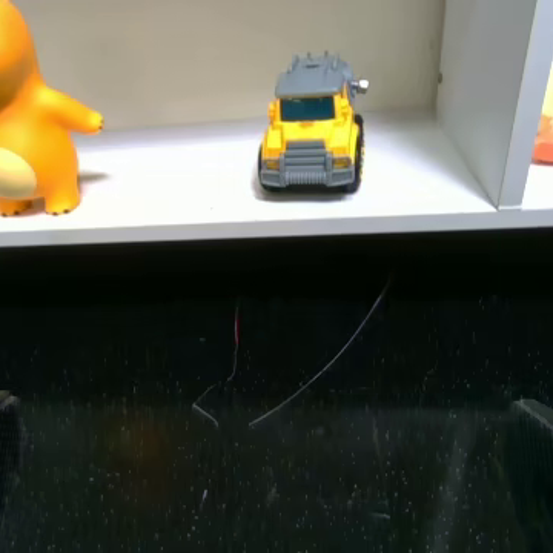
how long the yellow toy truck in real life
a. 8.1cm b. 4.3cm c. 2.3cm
a

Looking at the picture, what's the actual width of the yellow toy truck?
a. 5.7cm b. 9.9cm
a

